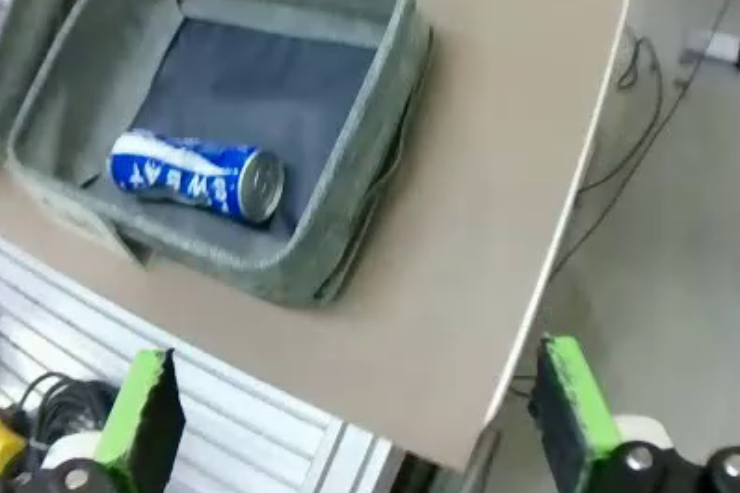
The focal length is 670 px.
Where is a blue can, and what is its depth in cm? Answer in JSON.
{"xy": [235, 181], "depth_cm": 44.2}
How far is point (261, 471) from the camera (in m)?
0.556
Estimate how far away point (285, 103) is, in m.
0.511
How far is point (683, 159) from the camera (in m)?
1.218
